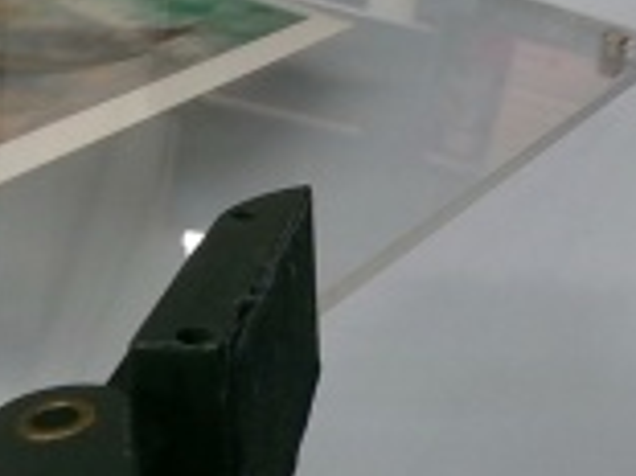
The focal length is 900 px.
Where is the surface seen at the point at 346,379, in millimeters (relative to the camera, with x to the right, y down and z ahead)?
(7, 31, 200)

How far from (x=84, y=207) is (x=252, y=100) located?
0.059 meters

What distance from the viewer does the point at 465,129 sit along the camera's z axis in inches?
9.96

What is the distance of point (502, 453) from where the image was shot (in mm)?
180

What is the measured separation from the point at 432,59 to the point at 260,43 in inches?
2.31

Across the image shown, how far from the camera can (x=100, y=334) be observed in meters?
0.222

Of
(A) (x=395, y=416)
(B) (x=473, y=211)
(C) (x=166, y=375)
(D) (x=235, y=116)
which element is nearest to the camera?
(C) (x=166, y=375)

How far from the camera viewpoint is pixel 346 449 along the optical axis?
0.614 feet

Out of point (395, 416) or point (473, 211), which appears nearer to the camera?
point (395, 416)

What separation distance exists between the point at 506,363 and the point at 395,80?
112 millimetres

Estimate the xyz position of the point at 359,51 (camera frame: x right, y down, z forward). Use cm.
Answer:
(1.4, -6.1, 28.8)

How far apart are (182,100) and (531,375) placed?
0.478ft

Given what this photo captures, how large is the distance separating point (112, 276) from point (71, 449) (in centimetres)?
17.1

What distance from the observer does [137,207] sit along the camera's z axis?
252mm

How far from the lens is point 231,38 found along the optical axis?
0.996 feet

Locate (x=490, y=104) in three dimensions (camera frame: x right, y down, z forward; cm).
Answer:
(5.1, -4.0, 25.9)

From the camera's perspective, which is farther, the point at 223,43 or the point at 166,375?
the point at 223,43

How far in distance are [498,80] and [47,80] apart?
5.73 inches

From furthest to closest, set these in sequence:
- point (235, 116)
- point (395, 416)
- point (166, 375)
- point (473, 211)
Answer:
point (235, 116) → point (473, 211) → point (395, 416) → point (166, 375)

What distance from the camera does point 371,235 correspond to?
0.230 m

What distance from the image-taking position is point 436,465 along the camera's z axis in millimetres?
181

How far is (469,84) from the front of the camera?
0.267 m

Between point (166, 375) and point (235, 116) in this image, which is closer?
point (166, 375)
